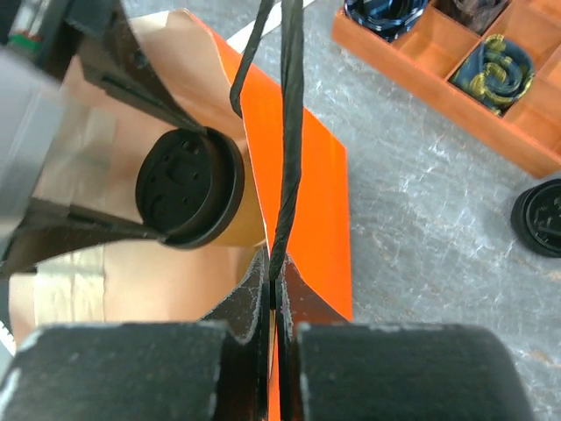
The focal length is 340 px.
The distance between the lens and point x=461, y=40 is 0.462 metres.
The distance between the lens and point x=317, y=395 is 0.031 metres.
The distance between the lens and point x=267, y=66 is 0.501 metres.
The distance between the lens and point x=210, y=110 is 0.246 metres.
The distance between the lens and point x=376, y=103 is 0.480 metres.
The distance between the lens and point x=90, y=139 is 0.238 metres.
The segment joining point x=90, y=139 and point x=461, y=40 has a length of 0.478 metres.
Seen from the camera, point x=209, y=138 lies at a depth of 0.229 metres.
